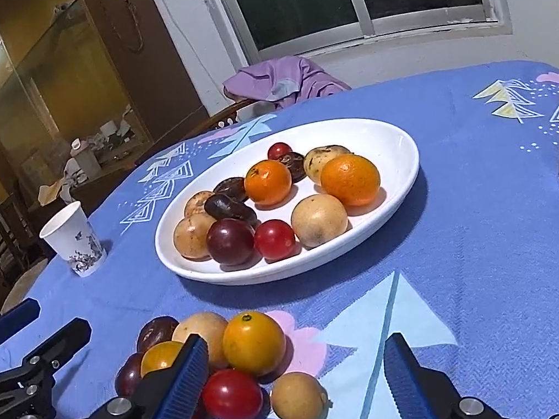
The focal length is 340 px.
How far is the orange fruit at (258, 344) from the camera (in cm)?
19.1
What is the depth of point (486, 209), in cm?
23.4
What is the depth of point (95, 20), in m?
0.829
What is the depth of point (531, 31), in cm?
85.3
